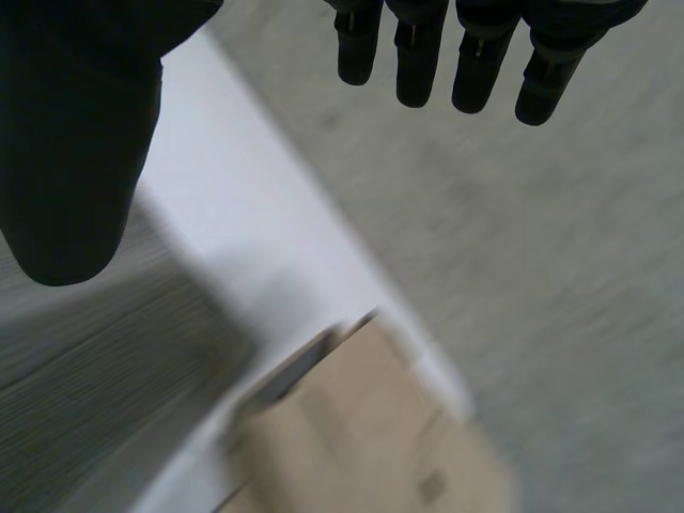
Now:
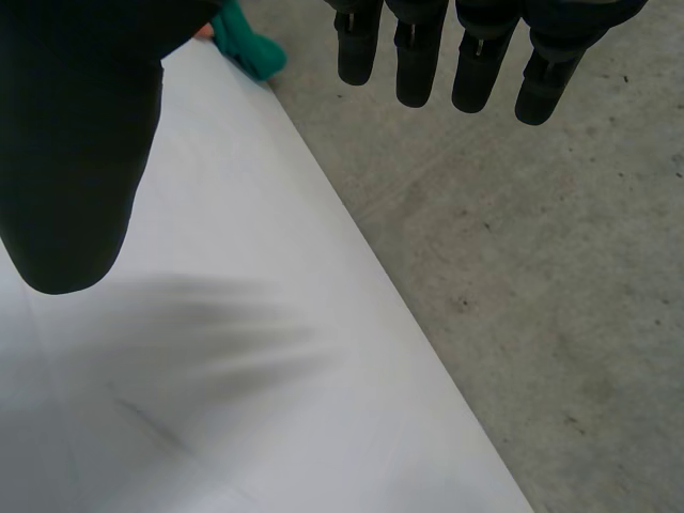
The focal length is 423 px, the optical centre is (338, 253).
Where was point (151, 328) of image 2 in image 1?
out of view
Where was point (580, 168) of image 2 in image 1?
out of view
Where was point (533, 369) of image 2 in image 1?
[405, 177]
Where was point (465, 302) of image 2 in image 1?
[336, 116]
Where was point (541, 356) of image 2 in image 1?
[412, 163]
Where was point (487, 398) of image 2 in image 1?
[364, 211]
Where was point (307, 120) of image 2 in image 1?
out of view
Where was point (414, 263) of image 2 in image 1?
[281, 77]
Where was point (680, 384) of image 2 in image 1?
[535, 172]
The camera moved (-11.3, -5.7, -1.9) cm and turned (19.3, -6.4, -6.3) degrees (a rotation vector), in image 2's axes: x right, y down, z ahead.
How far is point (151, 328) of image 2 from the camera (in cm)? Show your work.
Match in image 1: out of view, so can't triangulate
Estimated depth ≈ 21.0 cm
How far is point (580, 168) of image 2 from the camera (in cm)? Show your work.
Match in image 1: out of view, so can't triangulate
Estimated depth ≈ 57.5 cm
